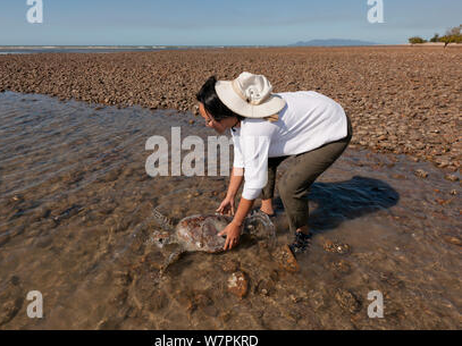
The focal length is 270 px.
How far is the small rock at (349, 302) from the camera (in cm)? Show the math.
Opposite edges: (336, 290), (359, 311)
Physical size ≈ 34.4 cm
Apparent size = sqrt((359 - 336)^2 + (311 - 290)^2) = 31 px
Depth = focal length * physical size / apparent size = 270 * 34.4 / 31 = 299.6 cm
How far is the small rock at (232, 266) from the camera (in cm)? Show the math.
Opposite edges: (222, 266), (240, 266)
Physical size ≈ 24.4 cm
Apparent size = 240 - 222 = 18 px
Depth = focal length * physical size / apparent size = 270 * 24.4 / 18 = 366.0 cm
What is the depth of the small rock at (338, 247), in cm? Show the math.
Opposite edges: (323, 244), (350, 250)
Physical size ≈ 39.2 cm
Apparent size = sqrt((350 - 323)^2 + (250 - 244)^2) = 28 px
Depth = focal length * physical size / apparent size = 270 * 39.2 / 28 = 378.0 cm
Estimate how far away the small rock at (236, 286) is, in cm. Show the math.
Opposite edges: (239, 271), (239, 297)
Physical size ≈ 32.6 cm
Apparent size = 297 - 271 = 26 px
Depth = focal length * physical size / apparent size = 270 * 32.6 / 26 = 338.5 cm
